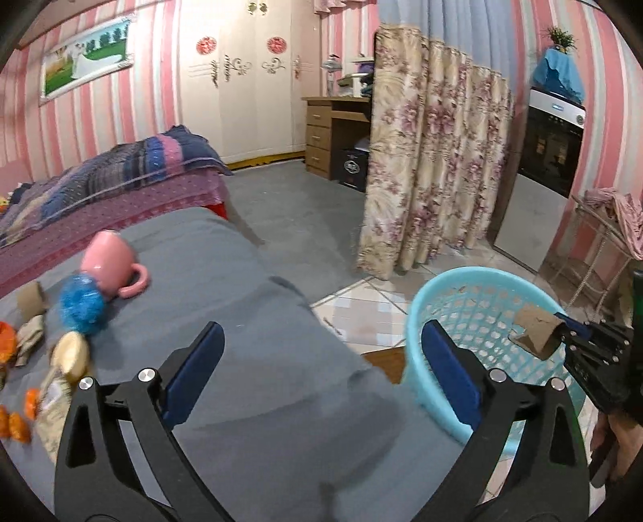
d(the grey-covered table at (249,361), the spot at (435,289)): 0.217 m
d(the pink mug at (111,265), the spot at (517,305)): 0.547 m
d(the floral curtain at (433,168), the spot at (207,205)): 0.998 m
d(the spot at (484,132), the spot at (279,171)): 1.903 m
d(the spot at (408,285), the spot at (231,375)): 0.947 m
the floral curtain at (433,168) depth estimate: 0.797 m
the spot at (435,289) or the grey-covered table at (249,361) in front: The grey-covered table at (249,361)
